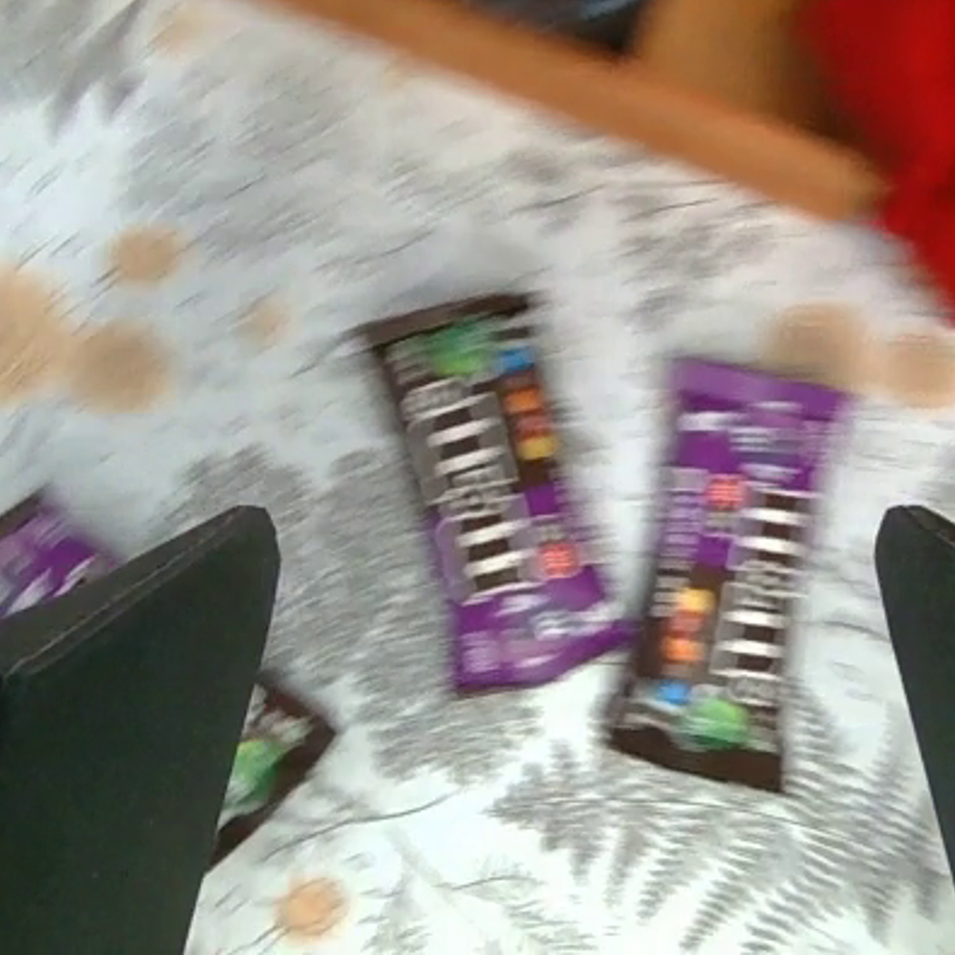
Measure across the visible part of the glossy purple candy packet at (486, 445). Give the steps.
Physical size ≈ 12.7 cm
Opposite edges: (449, 305), (548, 681)
Size in the image = sqrt((548 - 449)^2 + (681 - 305)^2) = 389 px
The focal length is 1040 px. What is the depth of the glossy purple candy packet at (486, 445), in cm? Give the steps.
Depth = focal length * physical size / size in the image = 1040 * 12.7 / 389 = 34.0 cm
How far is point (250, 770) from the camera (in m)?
0.32
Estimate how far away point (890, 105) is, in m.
0.30
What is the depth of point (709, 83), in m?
0.37
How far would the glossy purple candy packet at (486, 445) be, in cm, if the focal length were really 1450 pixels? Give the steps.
Depth = focal length * physical size / size in the image = 1450 * 12.7 / 389 = 47.3 cm
